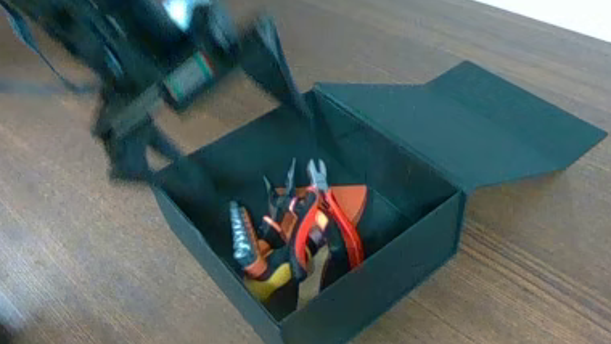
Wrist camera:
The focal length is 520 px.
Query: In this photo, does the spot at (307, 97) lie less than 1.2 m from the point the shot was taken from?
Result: yes
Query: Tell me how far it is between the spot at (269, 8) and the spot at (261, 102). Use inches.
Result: Straight line: 9.7 in.
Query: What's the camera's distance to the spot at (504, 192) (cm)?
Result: It's 50.5 cm away.
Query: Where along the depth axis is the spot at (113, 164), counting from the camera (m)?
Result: Somewhere near 0.356 m.
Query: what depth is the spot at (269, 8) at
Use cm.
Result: Roughly 83.4 cm.
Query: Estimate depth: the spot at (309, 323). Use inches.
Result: Estimated at 13.8 in.
